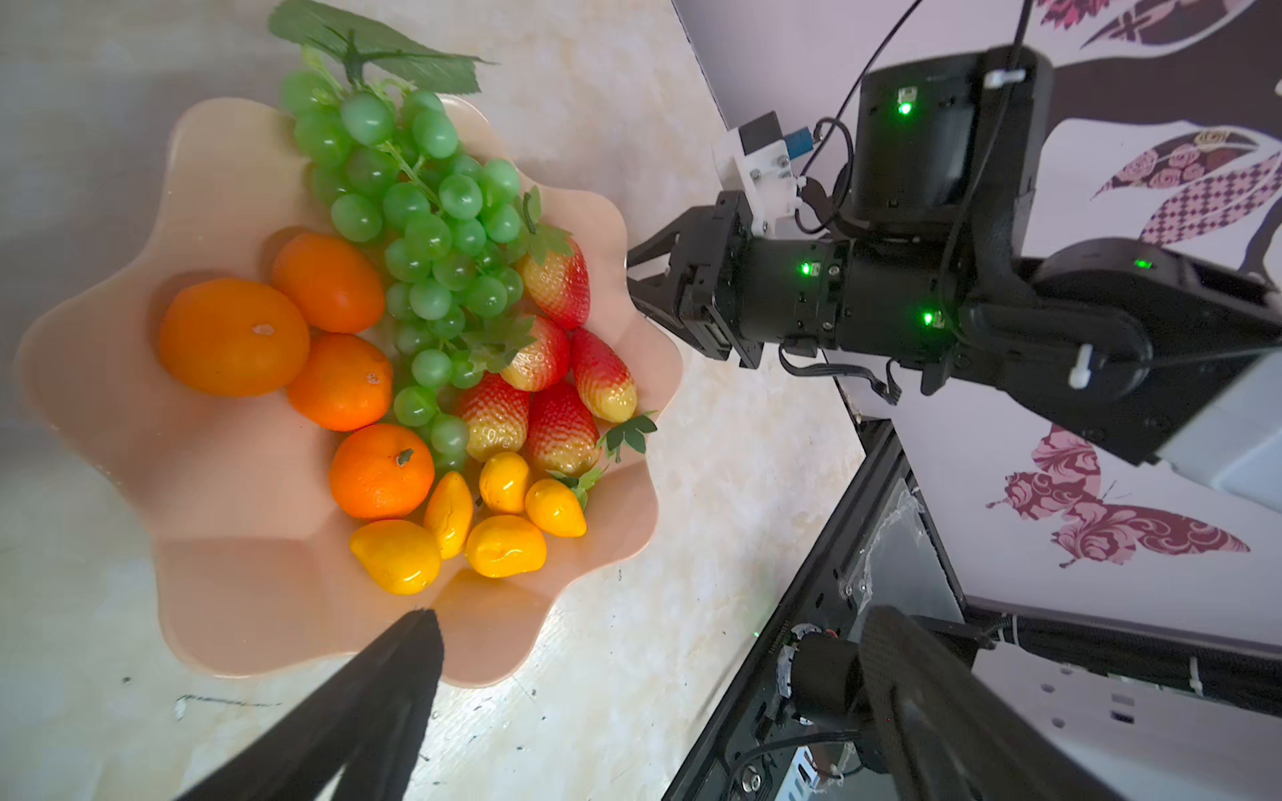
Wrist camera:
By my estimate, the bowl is 17.8 centimetres from the camera.
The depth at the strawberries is 25.3 centimetres.
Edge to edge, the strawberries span 4.1 centimetres.
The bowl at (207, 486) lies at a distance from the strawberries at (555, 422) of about 14.5 centimetres.
